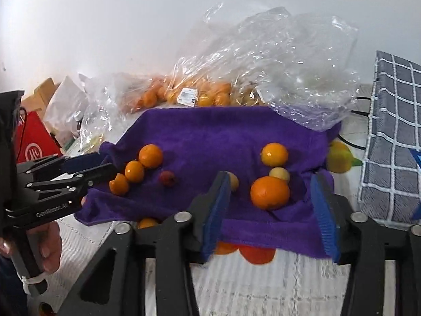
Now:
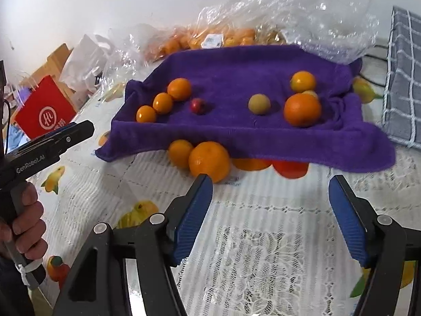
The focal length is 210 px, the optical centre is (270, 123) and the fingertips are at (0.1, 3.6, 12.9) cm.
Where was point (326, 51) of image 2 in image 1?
[301, 115]
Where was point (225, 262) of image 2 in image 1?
out of view
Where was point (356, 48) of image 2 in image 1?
[334, 111]
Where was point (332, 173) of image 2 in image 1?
[300, 259]
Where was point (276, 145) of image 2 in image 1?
[241, 234]
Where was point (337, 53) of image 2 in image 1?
[312, 118]
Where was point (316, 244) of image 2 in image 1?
out of view
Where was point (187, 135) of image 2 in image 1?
[155, 214]
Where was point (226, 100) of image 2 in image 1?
[196, 173]
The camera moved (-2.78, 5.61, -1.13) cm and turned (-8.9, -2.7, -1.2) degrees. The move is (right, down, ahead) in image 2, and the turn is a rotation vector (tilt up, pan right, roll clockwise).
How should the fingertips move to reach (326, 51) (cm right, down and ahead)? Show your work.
Same point in image 1: (301, 115)
Lens distortion: too large to triangulate
Depth ≈ 31.0 cm
Right of the camera ≈ 8.9 cm
Down from the camera ≈ -11.4 cm
From the fingertips = (right, down, depth) − fingertips = (8.9, -11.4, 31.0) − (0.1, 3.6, 12.9) = (8.8, -15.0, 18.1) cm
Between the fingers? no
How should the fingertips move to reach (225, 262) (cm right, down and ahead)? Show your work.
Same point in image 1: out of view, so can't triangulate
Depth ≈ 14.6 cm
Right of the camera ≈ -3.9 cm
Down from the camera ≈ 11.8 cm
From the fingertips = (right, down, depth) − fingertips = (-3.9, 11.8, 14.6) − (0.1, 3.6, 12.9) = (-4.0, 8.2, 1.7) cm
Between the fingers? no
